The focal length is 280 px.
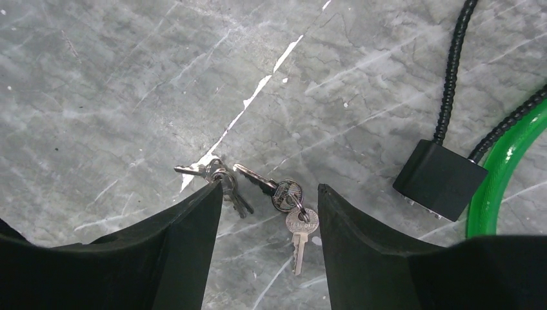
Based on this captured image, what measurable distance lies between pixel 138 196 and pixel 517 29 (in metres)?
0.23

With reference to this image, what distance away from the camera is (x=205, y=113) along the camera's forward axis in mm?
164

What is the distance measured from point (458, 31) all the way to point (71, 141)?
232mm

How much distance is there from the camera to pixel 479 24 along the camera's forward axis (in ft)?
0.47

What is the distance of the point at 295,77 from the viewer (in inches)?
6.13

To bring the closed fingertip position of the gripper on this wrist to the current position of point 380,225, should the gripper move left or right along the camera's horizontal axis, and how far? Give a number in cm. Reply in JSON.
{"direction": "right", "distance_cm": 3.8}

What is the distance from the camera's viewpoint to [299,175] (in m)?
0.16

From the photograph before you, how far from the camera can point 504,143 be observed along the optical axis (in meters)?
0.14

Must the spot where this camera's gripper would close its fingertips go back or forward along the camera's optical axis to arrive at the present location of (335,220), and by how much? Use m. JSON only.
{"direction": "back", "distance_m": 0.053}

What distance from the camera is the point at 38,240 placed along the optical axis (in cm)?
19.0

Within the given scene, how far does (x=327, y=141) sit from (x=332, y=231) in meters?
0.07

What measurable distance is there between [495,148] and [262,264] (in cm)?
14.7

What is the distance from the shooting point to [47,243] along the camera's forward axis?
190 mm

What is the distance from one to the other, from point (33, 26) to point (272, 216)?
18.3 centimetres

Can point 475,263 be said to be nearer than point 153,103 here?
Yes

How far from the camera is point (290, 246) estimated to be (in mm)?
172

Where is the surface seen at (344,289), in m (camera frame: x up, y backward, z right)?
(-0.041, -0.085, 0.020)

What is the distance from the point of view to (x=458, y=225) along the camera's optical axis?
0.16 metres

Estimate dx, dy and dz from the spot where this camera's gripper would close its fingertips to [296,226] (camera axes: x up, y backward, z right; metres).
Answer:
(-0.025, -0.019, 0.016)

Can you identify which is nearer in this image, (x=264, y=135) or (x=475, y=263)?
(x=475, y=263)

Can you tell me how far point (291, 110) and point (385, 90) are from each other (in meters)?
0.05

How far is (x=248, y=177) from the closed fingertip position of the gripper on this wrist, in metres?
0.02

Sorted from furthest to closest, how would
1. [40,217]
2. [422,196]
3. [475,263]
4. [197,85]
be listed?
[40,217]
[197,85]
[422,196]
[475,263]

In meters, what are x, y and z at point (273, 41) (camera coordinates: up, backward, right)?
(0.062, -0.154, -0.003)

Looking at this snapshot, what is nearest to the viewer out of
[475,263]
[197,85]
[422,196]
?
[475,263]

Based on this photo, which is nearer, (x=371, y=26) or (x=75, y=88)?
(x=371, y=26)

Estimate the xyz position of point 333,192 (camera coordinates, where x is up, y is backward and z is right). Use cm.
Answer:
(-1.8, -12.7, 2.5)
